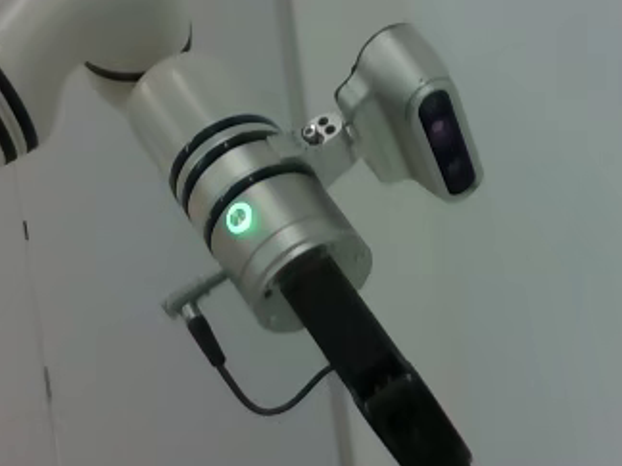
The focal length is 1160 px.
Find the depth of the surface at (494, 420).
1045 mm
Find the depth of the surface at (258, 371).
1541 mm
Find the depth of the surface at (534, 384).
965 mm
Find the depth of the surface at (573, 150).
857 mm
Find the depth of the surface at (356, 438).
1534 mm
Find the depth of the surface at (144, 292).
1522 mm
